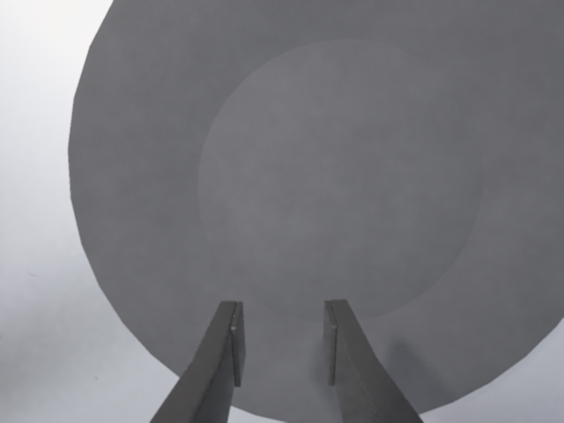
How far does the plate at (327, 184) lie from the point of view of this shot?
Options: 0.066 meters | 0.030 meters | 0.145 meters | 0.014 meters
0.145 meters
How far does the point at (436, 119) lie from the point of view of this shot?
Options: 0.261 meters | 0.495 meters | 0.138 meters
0.138 meters
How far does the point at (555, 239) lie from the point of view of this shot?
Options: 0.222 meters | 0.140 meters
0.140 meters
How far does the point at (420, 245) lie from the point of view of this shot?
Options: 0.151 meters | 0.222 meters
0.151 meters
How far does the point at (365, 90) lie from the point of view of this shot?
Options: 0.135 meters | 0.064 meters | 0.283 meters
0.135 meters
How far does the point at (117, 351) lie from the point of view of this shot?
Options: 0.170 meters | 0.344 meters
0.170 meters
